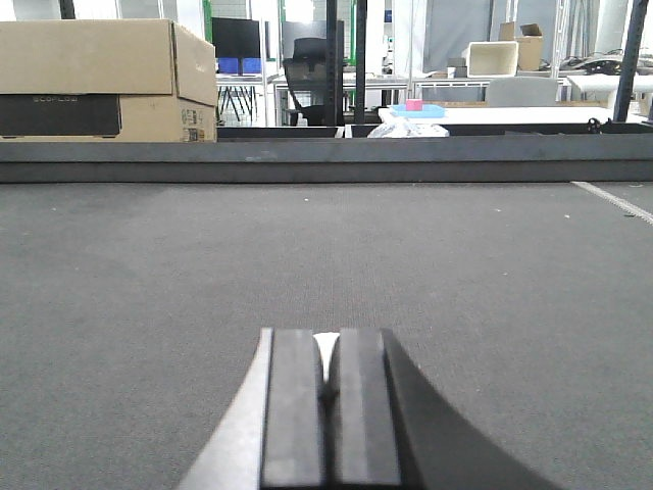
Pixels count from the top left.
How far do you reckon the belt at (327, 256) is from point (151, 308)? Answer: approximately 20.5 centimeters
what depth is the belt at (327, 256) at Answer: approximately 59.1 centimeters
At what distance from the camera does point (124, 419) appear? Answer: approximately 33.2 centimeters
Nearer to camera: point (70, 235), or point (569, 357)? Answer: point (569, 357)
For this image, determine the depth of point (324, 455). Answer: approximately 7.8 centimeters
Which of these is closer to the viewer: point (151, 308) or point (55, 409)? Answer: point (55, 409)
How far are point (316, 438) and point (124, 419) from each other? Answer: approximately 29.7 centimeters
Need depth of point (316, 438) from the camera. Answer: approximately 8.1 centimeters
